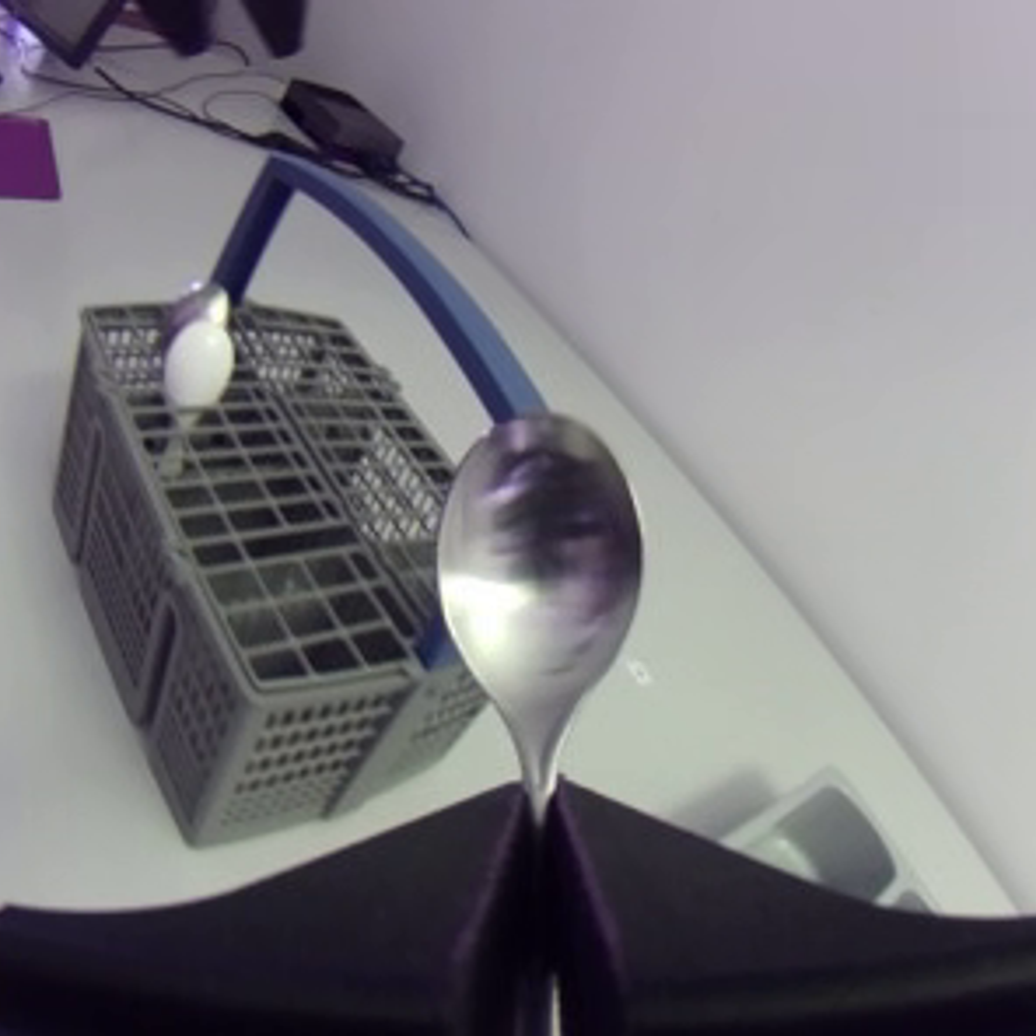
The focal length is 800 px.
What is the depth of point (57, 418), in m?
0.405
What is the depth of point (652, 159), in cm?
80.0
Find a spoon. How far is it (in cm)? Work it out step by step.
Pixel: (537, 519)
Opposite edges: (446, 619), (631, 619)
Span in the image = 631 − 446 = 185 px
Real span ≈ 2.3 cm
Distance from the camera = focal length × real span ÷ span in the image = 800 × 2.3 ÷ 185 = 9.9 cm
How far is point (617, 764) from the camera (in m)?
0.461
